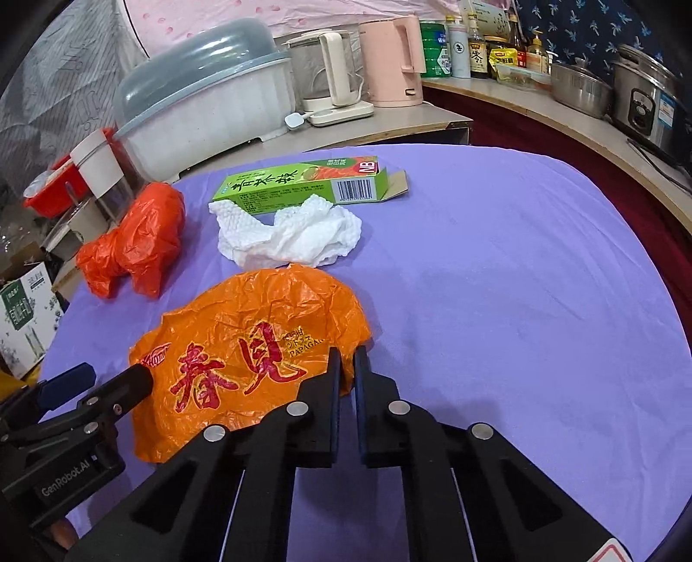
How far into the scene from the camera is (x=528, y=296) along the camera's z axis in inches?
5.24

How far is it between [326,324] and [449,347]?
62 millimetres

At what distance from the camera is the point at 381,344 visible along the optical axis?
0.130 meters

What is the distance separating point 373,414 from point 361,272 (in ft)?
0.324

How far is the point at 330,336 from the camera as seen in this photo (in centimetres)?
12.9

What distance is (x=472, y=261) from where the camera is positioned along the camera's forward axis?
0.156 metres

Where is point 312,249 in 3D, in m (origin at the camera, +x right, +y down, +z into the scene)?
(-0.021, -0.025, 0.160)

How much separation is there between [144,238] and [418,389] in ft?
0.683

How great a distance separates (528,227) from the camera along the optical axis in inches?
6.61

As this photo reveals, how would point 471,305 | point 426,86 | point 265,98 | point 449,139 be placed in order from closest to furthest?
point 471,305 → point 265,98 → point 449,139 → point 426,86

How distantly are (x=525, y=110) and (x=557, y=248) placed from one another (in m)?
0.376

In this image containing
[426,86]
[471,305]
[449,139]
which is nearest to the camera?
[471,305]

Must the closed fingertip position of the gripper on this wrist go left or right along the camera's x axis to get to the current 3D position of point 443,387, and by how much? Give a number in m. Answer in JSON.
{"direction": "right", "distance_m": 0.042}

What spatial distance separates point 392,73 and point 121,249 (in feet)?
2.062

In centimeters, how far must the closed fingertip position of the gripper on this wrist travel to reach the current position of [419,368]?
3.4

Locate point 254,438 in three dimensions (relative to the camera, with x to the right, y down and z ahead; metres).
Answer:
(-0.026, 0.041, 0.063)

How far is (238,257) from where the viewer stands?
0.516ft

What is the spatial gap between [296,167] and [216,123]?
1.171ft

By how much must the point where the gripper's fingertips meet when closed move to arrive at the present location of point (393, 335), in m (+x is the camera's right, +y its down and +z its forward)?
(0.022, -0.014, 0.004)

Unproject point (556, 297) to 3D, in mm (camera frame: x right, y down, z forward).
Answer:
(128, 4, 128)

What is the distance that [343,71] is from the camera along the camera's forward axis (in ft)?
1.283

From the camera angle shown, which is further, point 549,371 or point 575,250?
point 575,250

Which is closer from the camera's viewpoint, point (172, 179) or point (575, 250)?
point (575, 250)

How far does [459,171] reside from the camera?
226 mm

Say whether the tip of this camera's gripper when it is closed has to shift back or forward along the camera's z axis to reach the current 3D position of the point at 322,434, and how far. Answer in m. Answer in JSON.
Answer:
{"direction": "back", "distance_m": 0.059}

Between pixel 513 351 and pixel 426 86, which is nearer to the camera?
pixel 513 351

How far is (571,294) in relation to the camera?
0.127m
